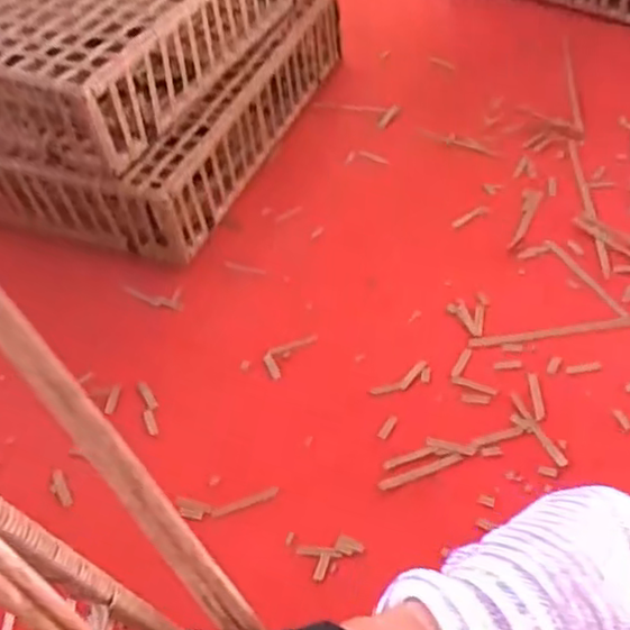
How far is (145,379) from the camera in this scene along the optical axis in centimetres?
114.0

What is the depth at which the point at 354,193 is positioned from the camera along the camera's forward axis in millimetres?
1365

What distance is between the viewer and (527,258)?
4.004ft

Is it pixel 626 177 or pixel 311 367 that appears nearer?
pixel 311 367

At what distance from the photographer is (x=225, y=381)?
1.116 m

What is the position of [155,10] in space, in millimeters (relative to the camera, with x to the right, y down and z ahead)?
(-229, -438, 1217)

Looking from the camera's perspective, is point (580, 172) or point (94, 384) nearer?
point (94, 384)

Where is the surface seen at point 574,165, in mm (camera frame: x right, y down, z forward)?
(451, -255, 1362)

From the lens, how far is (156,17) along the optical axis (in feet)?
3.925

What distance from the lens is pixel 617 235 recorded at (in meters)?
1.235

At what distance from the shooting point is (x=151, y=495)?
0.715ft

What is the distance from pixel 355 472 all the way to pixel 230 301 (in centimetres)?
37.1

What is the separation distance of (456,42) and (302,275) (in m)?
0.778

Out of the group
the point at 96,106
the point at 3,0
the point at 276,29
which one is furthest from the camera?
the point at 276,29

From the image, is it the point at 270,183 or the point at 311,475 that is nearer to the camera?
the point at 311,475

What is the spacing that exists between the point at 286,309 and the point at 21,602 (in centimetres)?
100.2

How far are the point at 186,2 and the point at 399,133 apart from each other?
0.440m

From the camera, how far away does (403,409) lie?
1.056 metres

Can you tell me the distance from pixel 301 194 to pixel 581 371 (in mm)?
577

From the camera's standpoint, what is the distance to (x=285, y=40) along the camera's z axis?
1.427 metres

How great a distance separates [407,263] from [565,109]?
50.6 centimetres

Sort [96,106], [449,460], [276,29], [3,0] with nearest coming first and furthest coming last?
[449,460], [96,106], [3,0], [276,29]

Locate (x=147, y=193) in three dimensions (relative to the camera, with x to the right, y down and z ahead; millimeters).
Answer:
(-244, -174, 1199)
